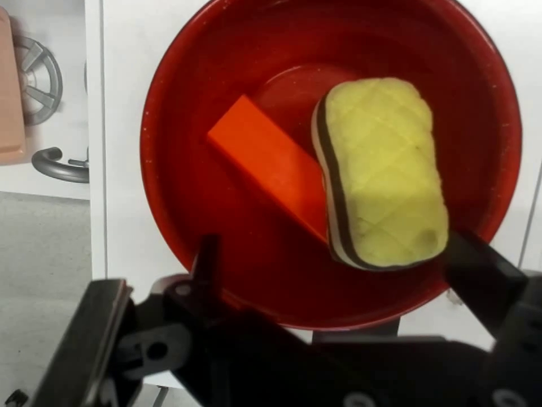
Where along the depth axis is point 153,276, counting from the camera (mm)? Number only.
257
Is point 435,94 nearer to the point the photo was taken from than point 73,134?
Yep
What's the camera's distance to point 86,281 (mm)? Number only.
1207
